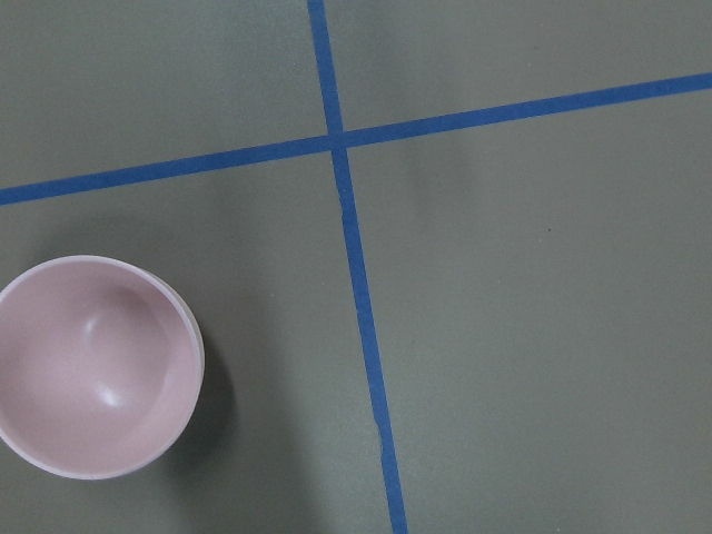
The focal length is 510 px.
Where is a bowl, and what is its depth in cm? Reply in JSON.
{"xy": [95, 367], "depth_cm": 32.3}
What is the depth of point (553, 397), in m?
0.34
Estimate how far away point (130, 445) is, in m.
0.30
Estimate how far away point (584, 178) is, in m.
0.33
